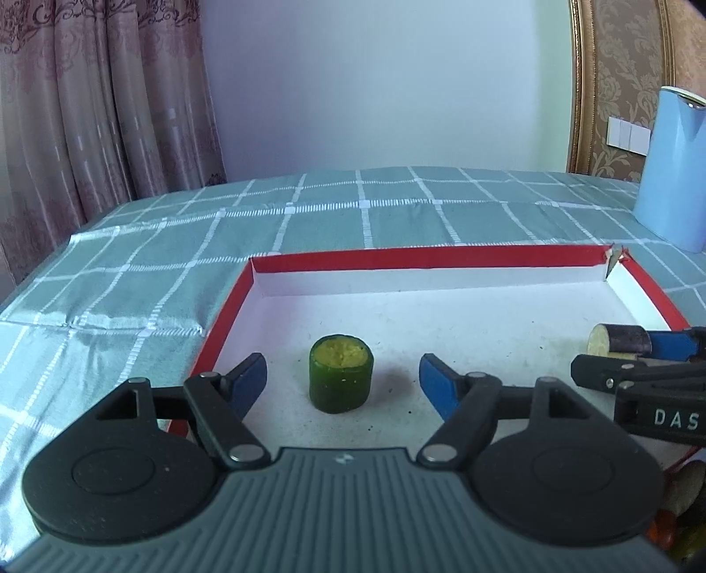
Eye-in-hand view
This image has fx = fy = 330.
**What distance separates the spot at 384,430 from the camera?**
~150 millimeters

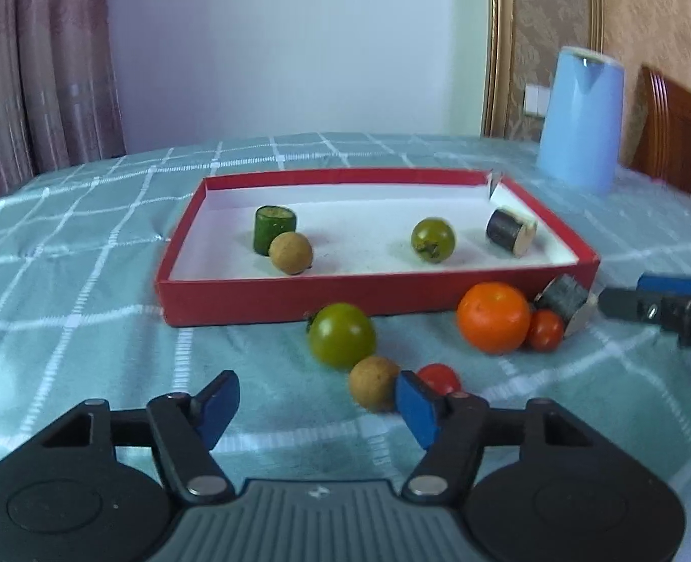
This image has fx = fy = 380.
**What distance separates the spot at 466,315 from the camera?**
~202 millimeters

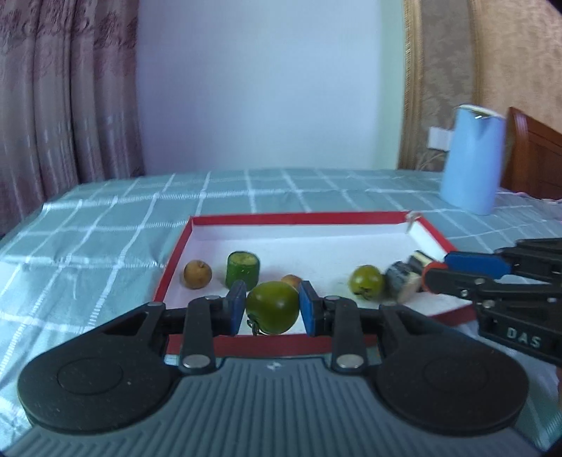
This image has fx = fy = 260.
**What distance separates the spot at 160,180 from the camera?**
~559 millimeters

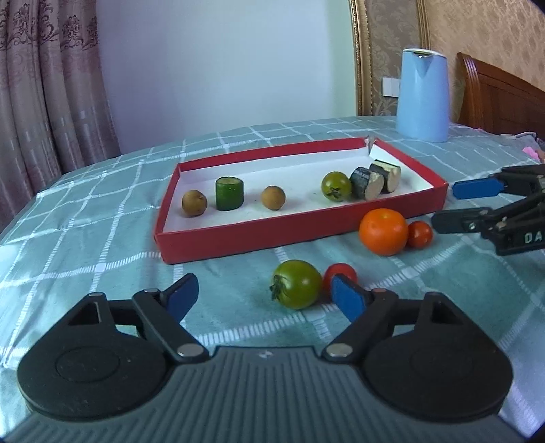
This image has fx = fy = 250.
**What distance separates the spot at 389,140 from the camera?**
~489 millimeters

